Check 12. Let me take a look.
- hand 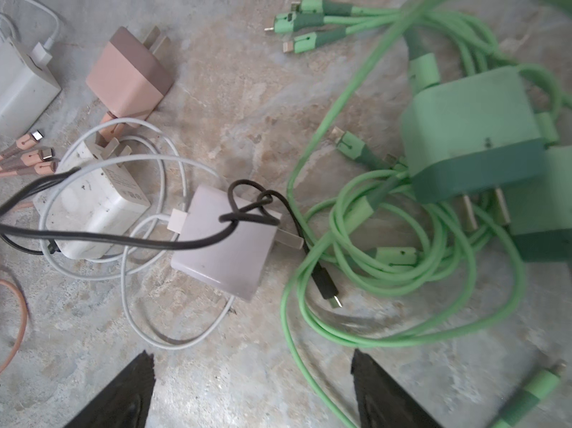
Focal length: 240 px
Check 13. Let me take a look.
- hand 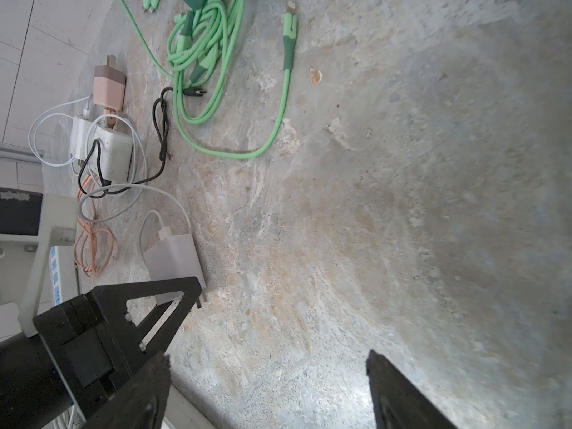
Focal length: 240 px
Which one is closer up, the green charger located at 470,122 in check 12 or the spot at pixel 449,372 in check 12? The green charger located at 470,122 in check 12.
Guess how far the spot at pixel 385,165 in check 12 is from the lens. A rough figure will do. 0.15 meters.
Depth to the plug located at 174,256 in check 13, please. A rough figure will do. 0.21 meters.
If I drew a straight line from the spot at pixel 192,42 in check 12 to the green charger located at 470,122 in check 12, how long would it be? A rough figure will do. 0.18 meters.
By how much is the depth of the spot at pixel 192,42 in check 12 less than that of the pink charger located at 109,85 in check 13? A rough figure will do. 0.13 meters.
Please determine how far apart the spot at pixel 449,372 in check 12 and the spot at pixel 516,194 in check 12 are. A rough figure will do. 0.09 meters.
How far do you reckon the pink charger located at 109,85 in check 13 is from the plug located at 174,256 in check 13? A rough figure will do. 0.26 meters.
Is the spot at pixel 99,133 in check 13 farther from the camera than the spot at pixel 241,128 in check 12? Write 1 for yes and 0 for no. 1
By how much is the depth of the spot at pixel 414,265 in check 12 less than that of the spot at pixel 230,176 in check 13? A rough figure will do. 0.07 meters.
